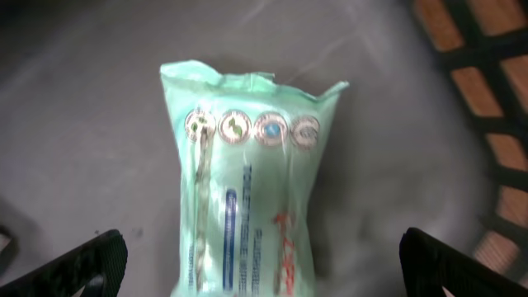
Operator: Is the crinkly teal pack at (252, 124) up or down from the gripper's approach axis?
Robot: Up.
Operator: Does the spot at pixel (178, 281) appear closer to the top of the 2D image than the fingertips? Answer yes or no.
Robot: No.
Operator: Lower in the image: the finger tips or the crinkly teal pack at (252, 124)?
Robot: The finger tips.
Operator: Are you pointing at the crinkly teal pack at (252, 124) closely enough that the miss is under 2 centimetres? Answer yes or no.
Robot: No.
